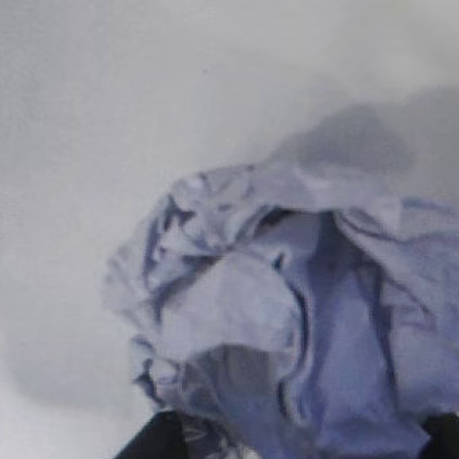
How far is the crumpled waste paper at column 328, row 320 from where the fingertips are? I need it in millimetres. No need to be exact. 35 millimeters.
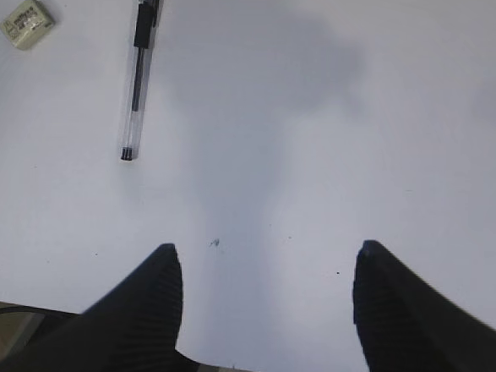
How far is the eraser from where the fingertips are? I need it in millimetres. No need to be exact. 279 millimeters.
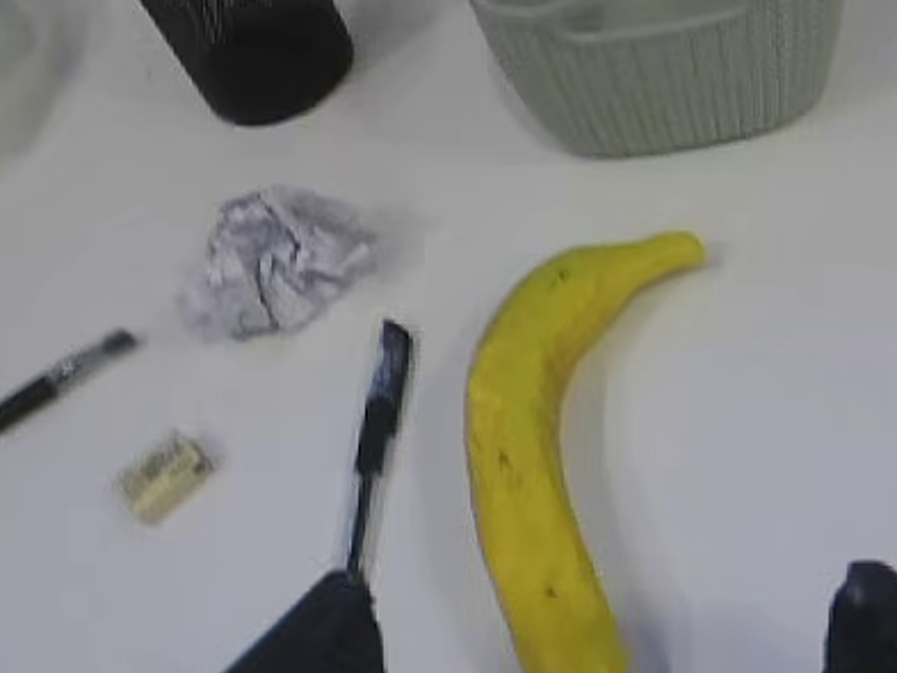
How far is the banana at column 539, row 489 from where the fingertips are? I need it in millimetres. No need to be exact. 245 millimeters.
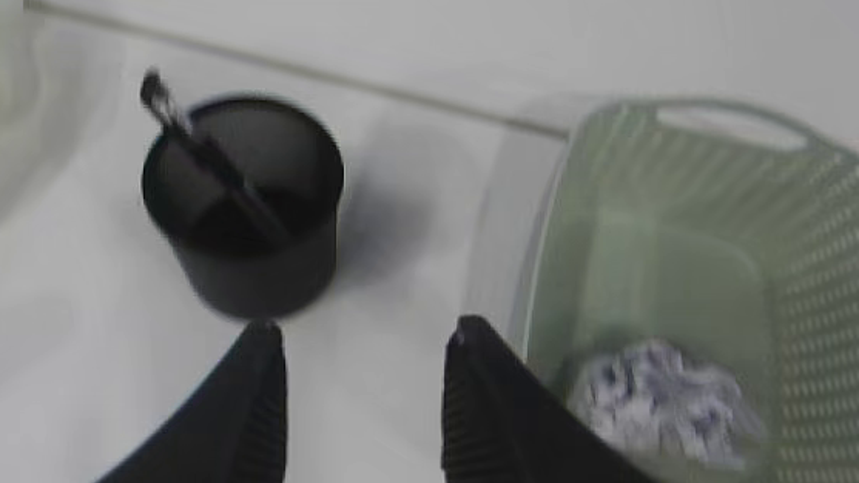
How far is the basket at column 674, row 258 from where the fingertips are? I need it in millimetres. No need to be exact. 335 millimeters.
